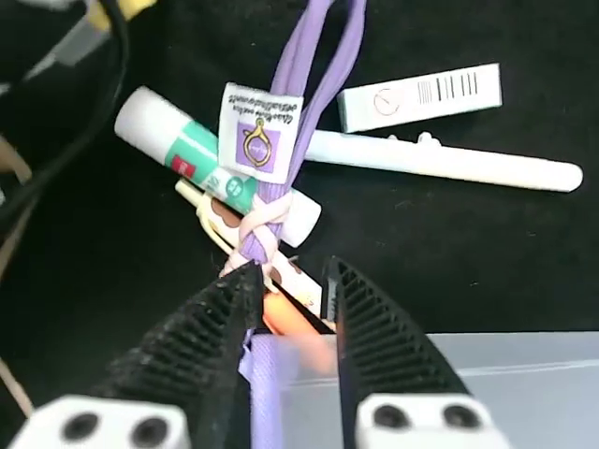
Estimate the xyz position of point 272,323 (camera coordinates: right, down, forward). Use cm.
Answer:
(-0.9, 4.5, 18.4)

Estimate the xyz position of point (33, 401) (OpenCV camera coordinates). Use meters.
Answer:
(-0.115, 0.080, 0.186)

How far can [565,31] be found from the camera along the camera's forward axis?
0.179 metres

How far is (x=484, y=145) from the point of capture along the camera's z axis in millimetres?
184

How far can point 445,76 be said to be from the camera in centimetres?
16.7

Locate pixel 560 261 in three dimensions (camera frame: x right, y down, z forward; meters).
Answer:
(0.120, 0.019, 0.193)

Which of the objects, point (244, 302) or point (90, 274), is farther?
point (90, 274)

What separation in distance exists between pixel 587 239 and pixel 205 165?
172 mm

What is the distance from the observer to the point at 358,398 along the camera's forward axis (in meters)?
0.085

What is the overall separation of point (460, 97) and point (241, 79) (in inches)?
3.48

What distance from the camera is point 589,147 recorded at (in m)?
0.187

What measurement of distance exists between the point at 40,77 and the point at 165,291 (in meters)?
0.099

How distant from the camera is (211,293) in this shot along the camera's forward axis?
0.116 m

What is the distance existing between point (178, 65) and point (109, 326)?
4.50 inches

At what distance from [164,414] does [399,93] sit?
141mm

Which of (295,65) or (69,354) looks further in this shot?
(69,354)

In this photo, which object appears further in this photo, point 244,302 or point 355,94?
point 355,94

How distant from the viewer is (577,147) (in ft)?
0.611

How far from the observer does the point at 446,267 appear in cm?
19.0

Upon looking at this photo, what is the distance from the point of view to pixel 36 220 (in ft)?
0.576

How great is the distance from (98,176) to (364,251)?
4.58 inches
